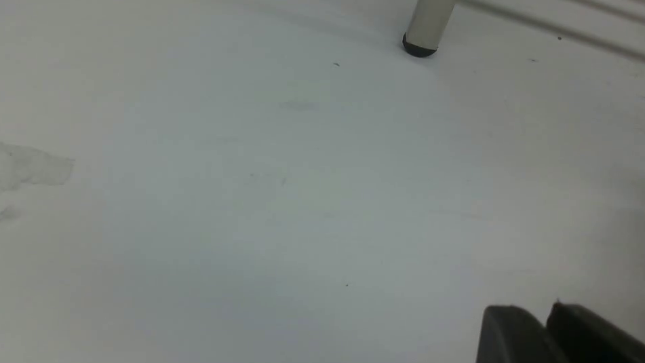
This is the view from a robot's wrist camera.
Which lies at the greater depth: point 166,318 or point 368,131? Point 368,131.
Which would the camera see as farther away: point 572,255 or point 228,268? Point 572,255.
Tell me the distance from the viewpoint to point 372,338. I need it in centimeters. 23.6 cm.
